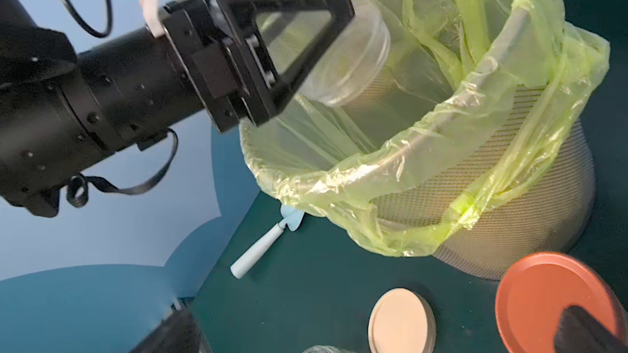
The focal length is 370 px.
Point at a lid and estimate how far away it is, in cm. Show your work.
Location: (550, 281)
Endpoints: (508, 350), (600, 278)
Size in pixels = √((600 - 508)² + (350 - 278)²) = 117 px
True size ≈ 8.0 cm
Depth = focal length × true size / size in pixels = 370 × 8.0 / 117 = 25.3 cm
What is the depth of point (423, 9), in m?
0.395
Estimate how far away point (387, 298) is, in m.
0.454
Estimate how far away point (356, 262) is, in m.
0.532
